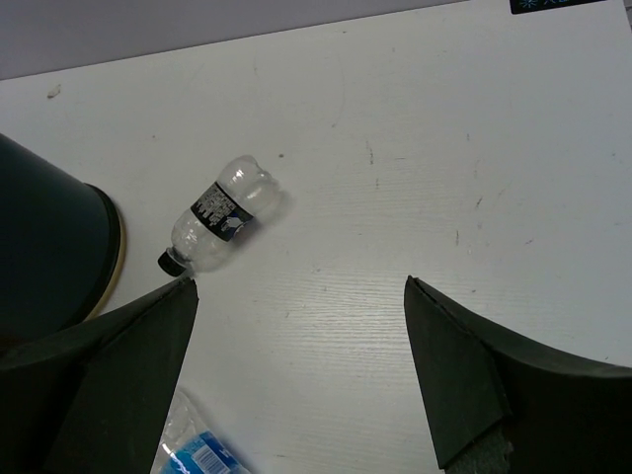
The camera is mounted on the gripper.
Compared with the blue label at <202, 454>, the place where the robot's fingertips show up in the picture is higher.
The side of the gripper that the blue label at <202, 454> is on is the left.
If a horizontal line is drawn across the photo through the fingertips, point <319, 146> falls above it.
